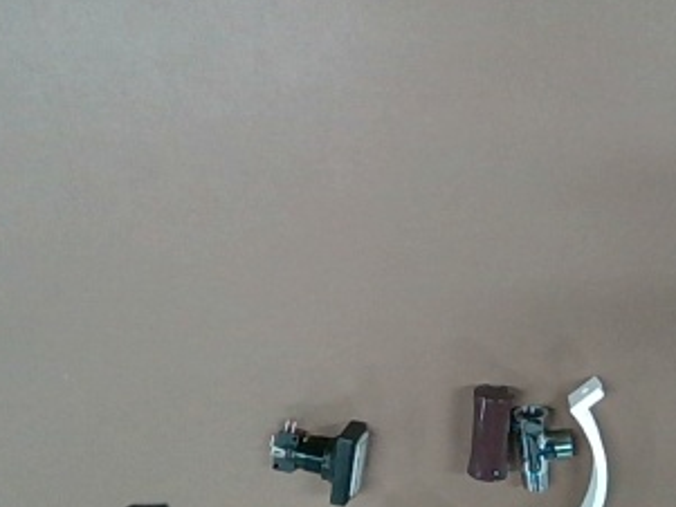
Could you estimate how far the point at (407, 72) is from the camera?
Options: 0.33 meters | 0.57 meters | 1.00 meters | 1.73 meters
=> 0.57 meters
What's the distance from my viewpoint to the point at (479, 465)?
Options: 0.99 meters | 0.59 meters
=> 0.59 meters
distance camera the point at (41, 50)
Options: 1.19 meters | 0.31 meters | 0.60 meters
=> 0.60 meters
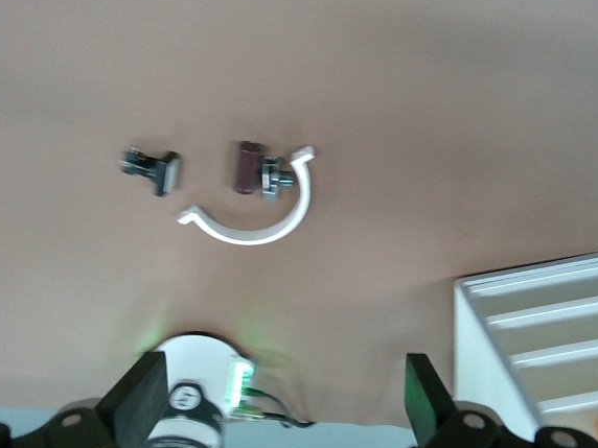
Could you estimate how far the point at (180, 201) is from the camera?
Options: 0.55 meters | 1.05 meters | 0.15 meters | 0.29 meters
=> 0.55 meters
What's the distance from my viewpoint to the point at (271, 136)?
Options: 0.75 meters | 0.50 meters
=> 0.50 meters
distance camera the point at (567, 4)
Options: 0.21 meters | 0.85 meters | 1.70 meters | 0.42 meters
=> 0.42 meters
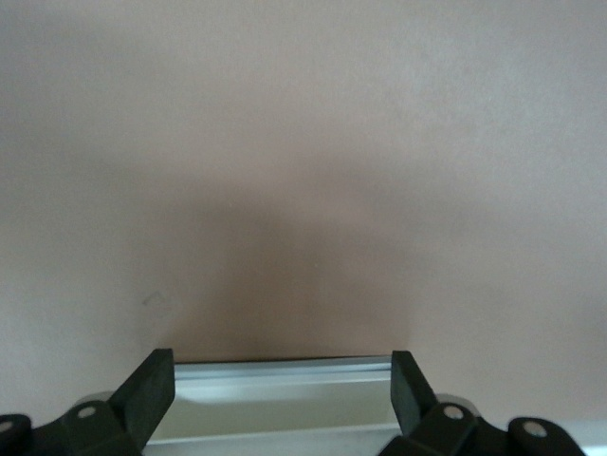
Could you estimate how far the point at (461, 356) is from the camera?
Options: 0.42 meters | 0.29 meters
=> 0.42 meters
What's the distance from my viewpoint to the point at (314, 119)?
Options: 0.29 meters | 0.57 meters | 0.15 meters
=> 0.29 meters
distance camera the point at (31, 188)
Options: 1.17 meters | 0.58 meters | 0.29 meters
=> 0.29 meters
